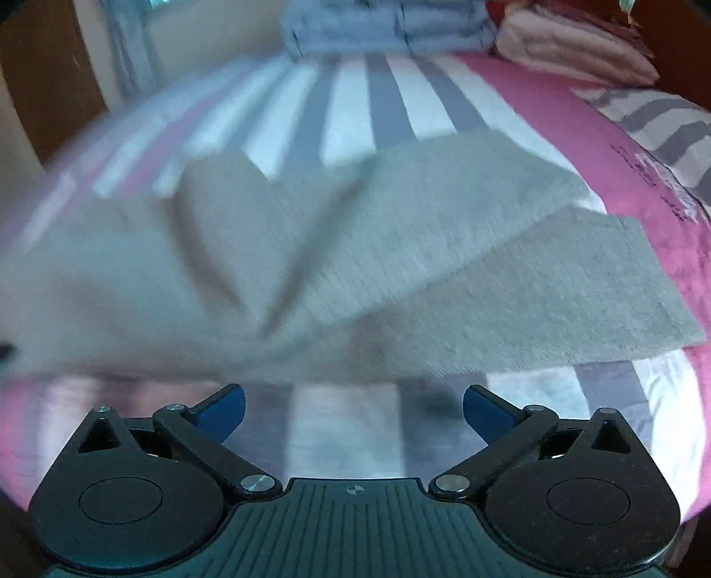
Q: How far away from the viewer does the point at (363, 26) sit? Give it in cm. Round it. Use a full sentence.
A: The z-distance from the camera to the point at (363, 26) is 57cm.
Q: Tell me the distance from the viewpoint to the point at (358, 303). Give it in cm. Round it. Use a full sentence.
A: In camera coordinates, the point at (358, 303) has a depth of 23cm.
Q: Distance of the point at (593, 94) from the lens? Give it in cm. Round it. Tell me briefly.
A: The point at (593, 94) lies at roughly 43cm from the camera.
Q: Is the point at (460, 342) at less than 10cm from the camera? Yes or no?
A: No
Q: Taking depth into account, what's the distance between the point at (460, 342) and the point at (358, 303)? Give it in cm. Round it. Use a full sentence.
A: In the real scene, the point at (460, 342) and the point at (358, 303) are separated by 7cm, point to point.
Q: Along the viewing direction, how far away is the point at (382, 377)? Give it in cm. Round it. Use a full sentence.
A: In this image, the depth of the point at (382, 377) is roughly 20cm.
